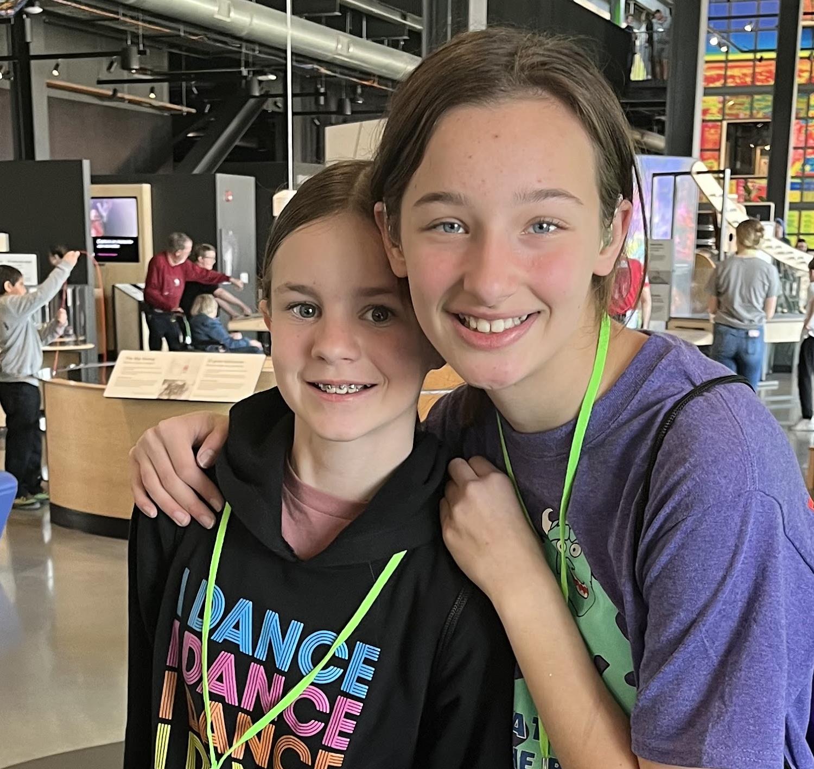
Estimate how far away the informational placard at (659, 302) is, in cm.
887.5
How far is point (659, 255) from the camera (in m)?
8.914
